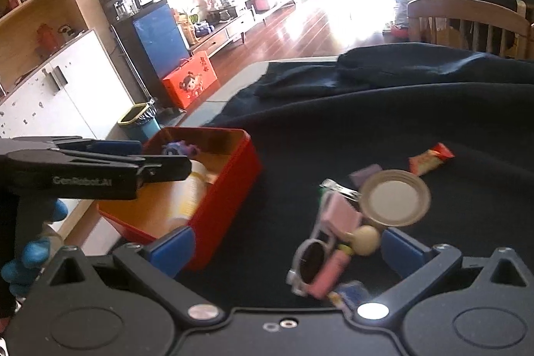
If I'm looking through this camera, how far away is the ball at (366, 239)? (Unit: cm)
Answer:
26.7 centimeters.
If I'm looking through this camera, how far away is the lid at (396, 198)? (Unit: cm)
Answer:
29.4 centimeters.
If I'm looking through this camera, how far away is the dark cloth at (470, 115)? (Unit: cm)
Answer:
34.2 centimeters.
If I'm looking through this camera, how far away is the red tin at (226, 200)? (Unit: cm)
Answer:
33.8 centimeters.
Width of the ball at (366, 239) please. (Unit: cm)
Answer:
3.2 centimeters.
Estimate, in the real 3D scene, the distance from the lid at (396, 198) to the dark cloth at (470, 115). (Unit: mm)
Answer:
179 millimeters.
